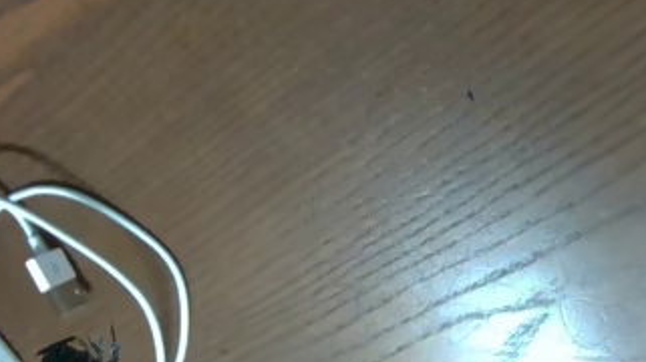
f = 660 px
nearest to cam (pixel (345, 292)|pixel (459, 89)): Pixel (459, 89)
